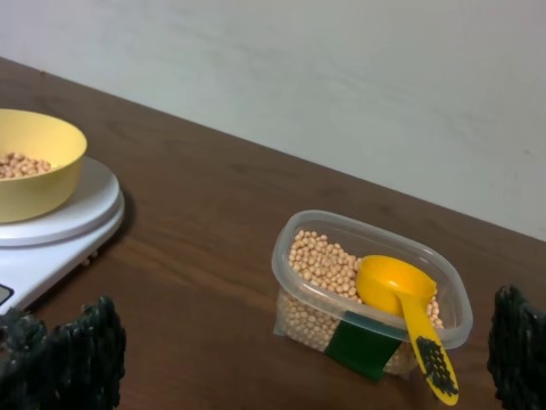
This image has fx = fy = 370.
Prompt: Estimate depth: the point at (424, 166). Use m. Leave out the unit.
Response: 0.60

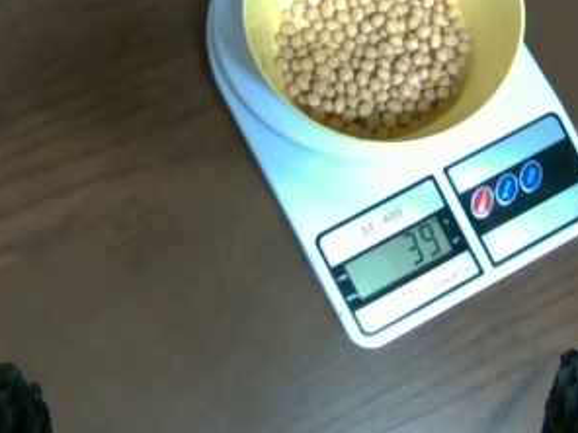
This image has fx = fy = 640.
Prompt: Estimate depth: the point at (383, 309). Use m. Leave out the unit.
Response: 0.31

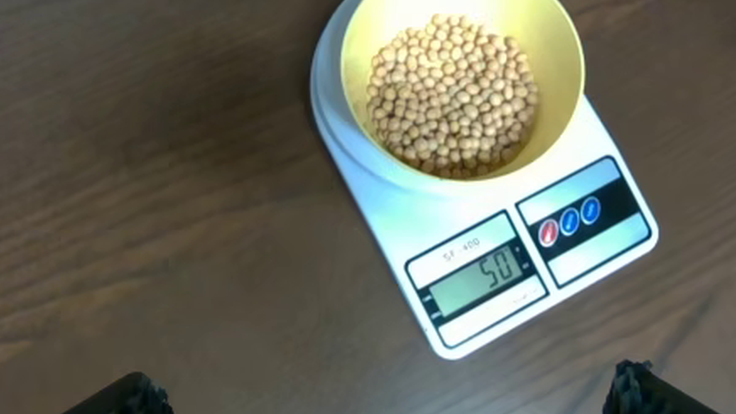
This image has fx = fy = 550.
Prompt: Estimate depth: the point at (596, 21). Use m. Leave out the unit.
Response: 0.36

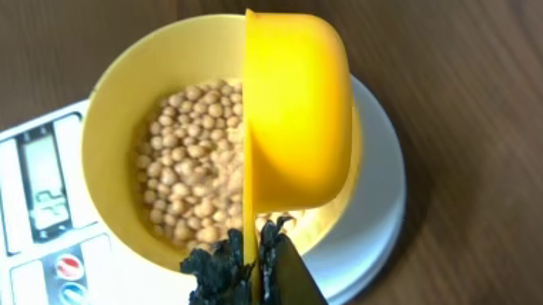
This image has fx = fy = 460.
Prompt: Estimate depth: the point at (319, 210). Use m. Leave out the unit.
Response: 0.20

